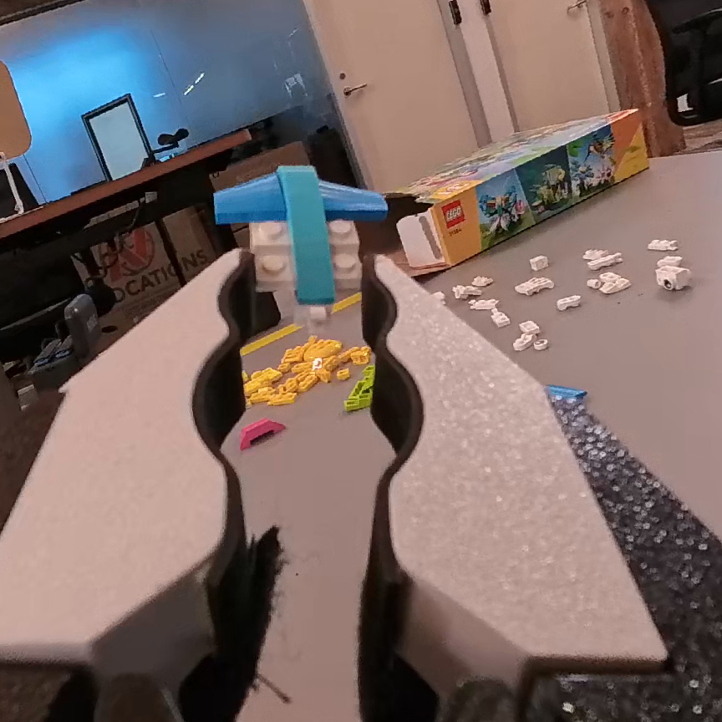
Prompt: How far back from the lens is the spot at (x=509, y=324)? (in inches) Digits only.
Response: 17.7

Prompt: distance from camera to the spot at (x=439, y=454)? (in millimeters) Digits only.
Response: 87

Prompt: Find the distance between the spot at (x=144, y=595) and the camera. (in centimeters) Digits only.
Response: 6.7

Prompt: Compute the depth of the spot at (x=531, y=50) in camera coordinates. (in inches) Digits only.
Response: 188.0

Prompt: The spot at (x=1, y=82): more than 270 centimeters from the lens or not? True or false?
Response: false

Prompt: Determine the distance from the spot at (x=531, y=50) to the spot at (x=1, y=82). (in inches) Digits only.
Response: 162.7

